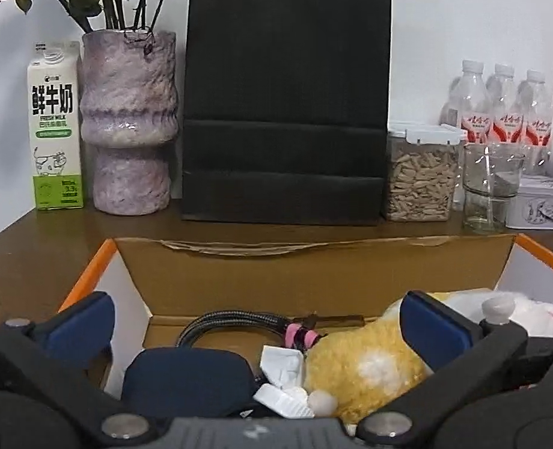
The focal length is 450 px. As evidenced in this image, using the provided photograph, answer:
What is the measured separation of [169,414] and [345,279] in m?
0.181

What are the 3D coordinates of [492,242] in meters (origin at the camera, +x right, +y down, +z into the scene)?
(0.181, 0.018, 0.347)

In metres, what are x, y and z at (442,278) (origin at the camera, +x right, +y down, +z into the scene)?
(0.135, 0.046, 0.350)

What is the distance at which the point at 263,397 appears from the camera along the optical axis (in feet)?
0.648

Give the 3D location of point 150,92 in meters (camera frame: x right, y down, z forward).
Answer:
(-0.156, -0.162, 0.525)

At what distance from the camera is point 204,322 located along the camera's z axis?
317 mm

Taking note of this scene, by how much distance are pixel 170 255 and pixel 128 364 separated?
0.088m

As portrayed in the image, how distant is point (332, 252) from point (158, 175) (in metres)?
0.329

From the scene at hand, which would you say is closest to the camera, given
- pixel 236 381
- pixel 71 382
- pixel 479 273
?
pixel 71 382

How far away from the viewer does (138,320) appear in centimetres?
30.9

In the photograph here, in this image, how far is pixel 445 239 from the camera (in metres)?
0.340

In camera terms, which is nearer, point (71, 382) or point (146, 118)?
point (71, 382)

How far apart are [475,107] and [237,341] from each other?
0.503 metres

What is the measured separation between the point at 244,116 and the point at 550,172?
1.662ft

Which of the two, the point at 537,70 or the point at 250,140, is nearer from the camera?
the point at 250,140

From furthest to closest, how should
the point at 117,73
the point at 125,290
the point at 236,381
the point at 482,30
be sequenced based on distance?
1. the point at 482,30
2. the point at 117,73
3. the point at 125,290
4. the point at 236,381

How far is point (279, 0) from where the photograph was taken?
0.500 metres

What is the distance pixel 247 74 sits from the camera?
0.526 meters

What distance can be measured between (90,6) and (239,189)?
30.3 cm

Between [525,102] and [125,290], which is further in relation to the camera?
[525,102]

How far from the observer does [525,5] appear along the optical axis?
1.951 ft

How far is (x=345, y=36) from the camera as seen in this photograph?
509 mm

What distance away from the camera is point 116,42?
0.488m
